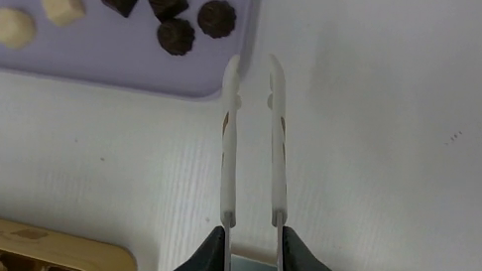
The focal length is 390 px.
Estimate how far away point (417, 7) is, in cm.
28.1
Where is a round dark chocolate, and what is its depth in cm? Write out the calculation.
Location: (216, 15)
Edge pixels: (197, 19), (235, 19)
Apparent size = 235 − 197 = 38 px
Actual size ≈ 2.9 cm
Distance from the camera = focal length × actual size / apparent size = 390 × 2.9 / 38 = 29.8 cm
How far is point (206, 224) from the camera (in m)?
0.322
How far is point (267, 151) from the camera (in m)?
0.308
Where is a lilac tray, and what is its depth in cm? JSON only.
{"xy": [108, 49], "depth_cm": 32.1}
